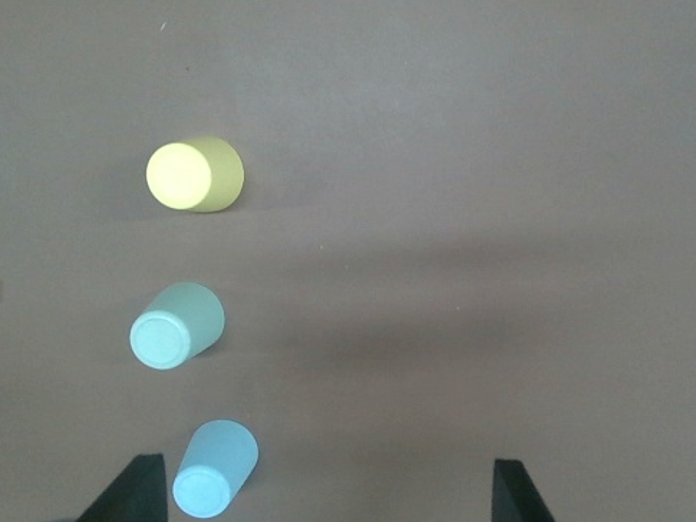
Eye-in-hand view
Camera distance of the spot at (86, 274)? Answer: 23.1 inches
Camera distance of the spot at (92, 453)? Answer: 24.6 inches
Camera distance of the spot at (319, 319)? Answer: 23.0 inches
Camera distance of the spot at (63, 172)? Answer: 22.4 inches
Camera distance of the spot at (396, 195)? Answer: 21.9 inches
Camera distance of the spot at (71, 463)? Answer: 24.7 inches
